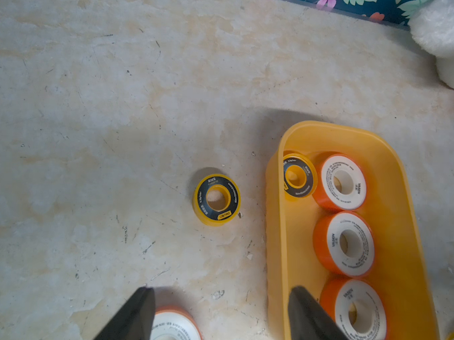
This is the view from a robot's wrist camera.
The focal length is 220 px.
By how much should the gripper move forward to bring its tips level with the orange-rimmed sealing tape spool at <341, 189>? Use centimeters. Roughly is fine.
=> 19 cm
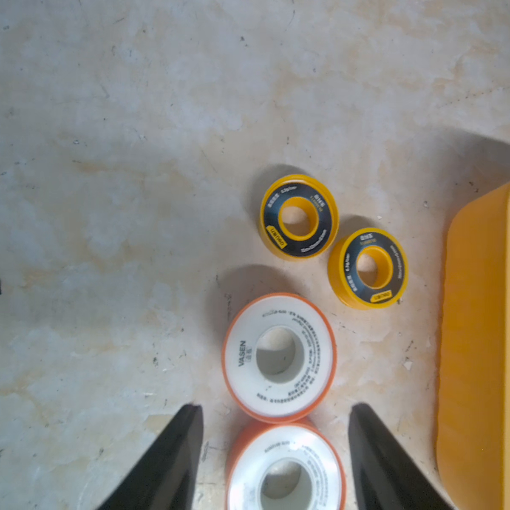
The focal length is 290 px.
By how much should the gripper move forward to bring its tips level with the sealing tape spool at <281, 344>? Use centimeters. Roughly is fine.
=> 9 cm
